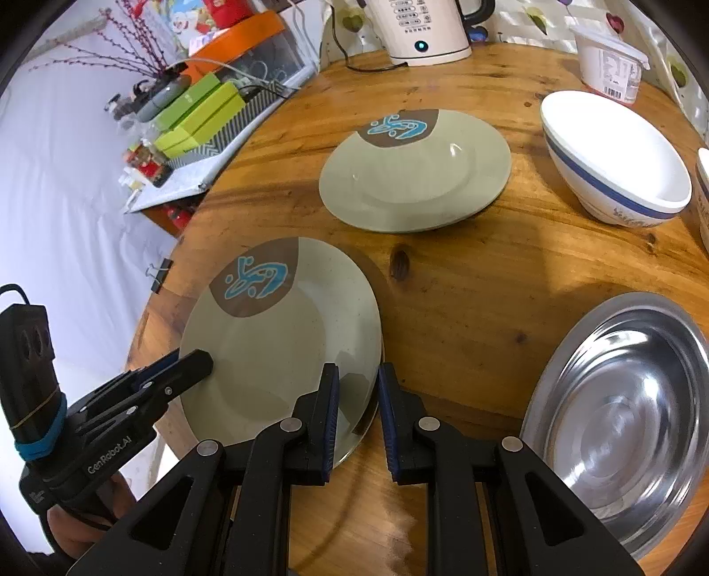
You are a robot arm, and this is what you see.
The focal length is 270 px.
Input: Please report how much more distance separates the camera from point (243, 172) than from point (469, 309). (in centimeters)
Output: ~18.1 cm
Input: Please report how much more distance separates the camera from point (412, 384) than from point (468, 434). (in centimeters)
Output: ~2.2 cm
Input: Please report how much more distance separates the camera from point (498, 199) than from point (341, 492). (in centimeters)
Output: ~3.4 cm
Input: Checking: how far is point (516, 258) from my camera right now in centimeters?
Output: ~14.0 cm
